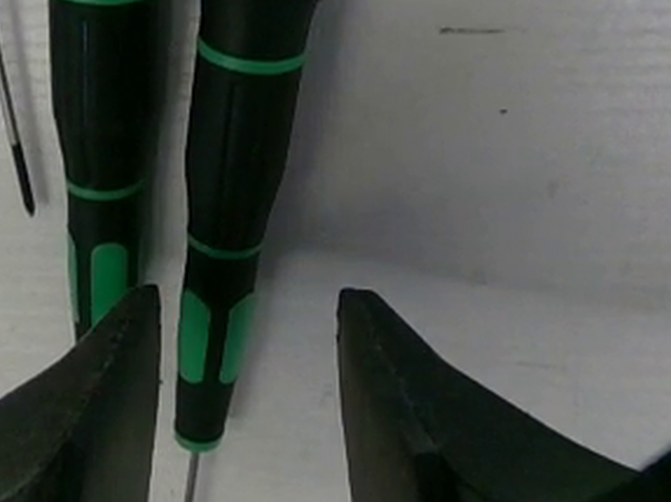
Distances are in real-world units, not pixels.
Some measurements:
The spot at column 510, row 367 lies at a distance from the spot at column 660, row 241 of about 3.5 centimetres.
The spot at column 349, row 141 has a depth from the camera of 15.0 centimetres.
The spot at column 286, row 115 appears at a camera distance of 13.9 centimetres.
